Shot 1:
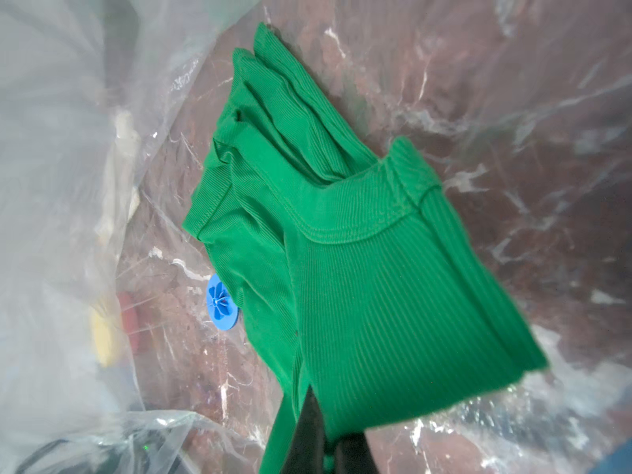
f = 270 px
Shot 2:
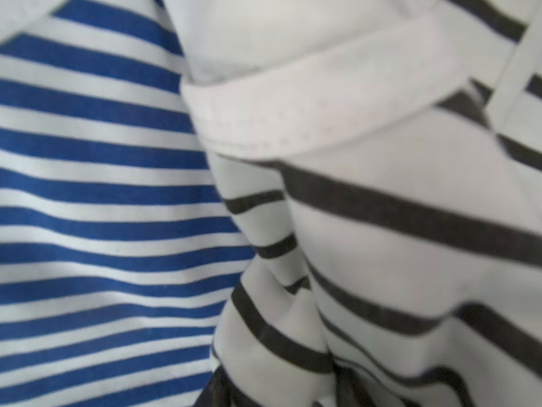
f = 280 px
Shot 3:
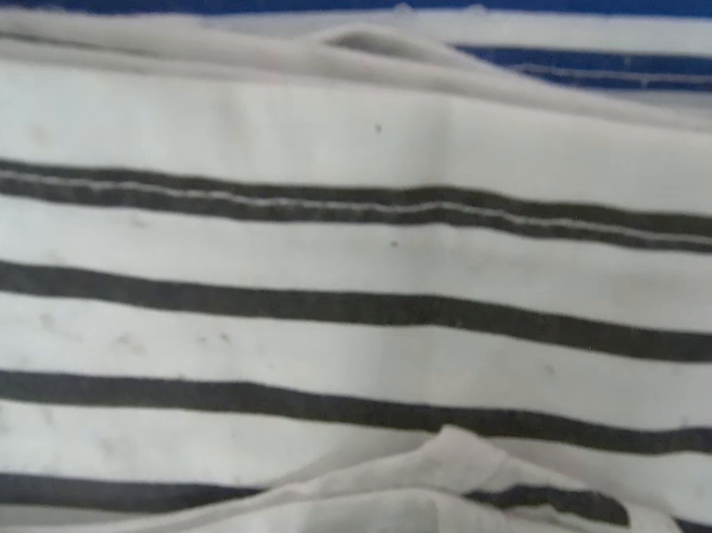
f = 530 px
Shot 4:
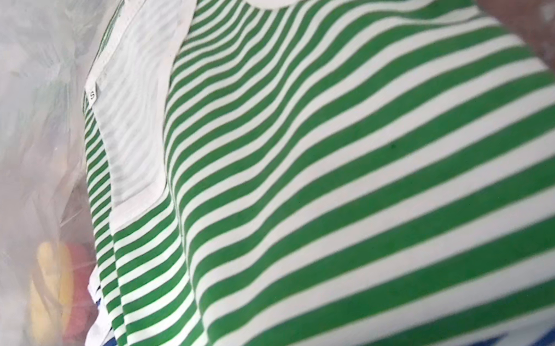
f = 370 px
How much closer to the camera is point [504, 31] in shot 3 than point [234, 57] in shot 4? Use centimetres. 9.8 cm
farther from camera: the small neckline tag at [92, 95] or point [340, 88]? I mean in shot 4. The small neckline tag at [92, 95]
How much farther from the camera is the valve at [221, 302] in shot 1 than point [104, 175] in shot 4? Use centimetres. 5.7 cm
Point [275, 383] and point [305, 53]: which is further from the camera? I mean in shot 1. Point [275, 383]
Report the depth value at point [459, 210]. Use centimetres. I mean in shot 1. About 13.9 cm
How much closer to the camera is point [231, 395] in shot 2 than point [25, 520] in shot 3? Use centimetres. 2.2 cm
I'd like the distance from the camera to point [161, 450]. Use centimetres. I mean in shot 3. About 9.2 cm
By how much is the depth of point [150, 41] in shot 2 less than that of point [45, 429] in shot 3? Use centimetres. 2.5 cm
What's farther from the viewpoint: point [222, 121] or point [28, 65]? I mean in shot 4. Point [28, 65]
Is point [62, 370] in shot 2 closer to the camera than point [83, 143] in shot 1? Yes
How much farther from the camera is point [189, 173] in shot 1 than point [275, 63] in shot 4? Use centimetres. 16.2 cm
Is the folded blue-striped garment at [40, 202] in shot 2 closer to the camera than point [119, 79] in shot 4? Yes
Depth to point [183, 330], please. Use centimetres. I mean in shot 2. About 9.4 cm
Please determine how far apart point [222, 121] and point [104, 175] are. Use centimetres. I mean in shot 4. About 10.8 cm
